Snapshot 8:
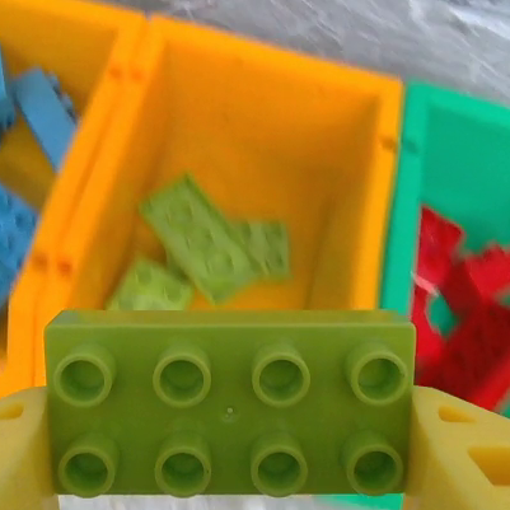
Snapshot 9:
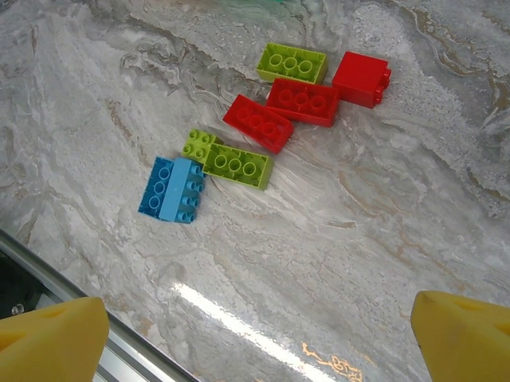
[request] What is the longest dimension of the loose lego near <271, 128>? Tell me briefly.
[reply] About 67 mm.
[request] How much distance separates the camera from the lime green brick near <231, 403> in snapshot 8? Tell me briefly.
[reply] It's 82 mm away.
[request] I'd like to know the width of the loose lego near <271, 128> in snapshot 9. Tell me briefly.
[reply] That'd be about 34 mm.
